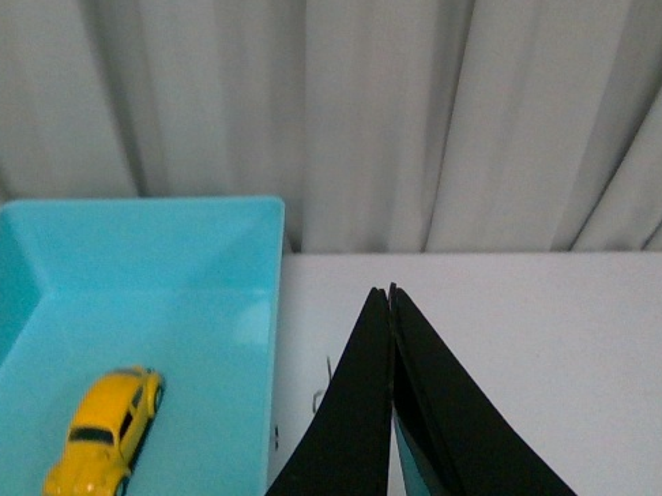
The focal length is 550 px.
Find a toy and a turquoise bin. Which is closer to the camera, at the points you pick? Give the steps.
Toy: at (115, 413), depth ≈ 36.1 cm
Turquoise bin: at (70, 290), depth ≈ 51.5 cm
Comparison: 36.1 < 51.5
Closer: toy
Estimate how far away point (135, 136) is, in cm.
48.9
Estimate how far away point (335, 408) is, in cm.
6.9
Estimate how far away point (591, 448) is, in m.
0.402
